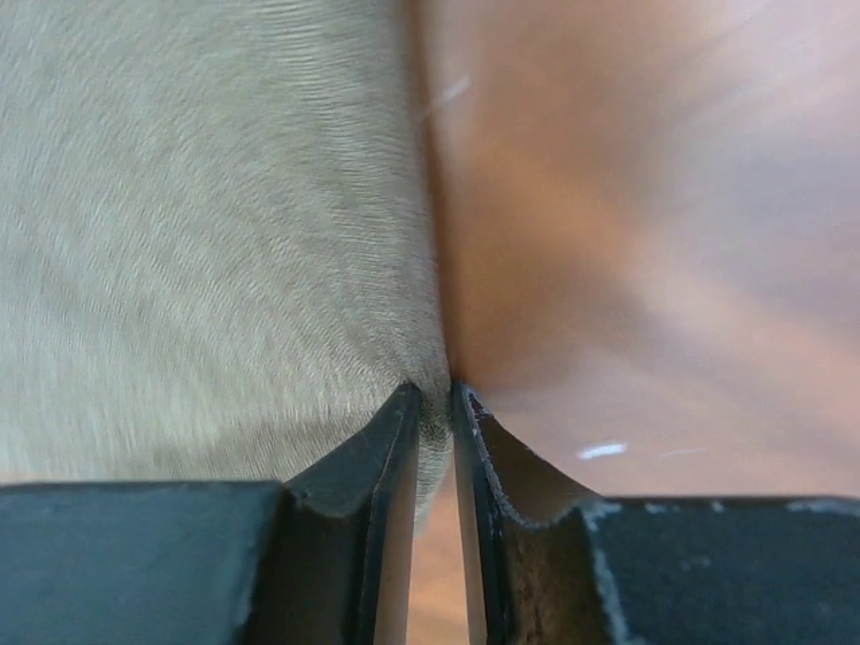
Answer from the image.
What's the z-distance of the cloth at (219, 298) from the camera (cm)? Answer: 12.9
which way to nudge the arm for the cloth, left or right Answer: left
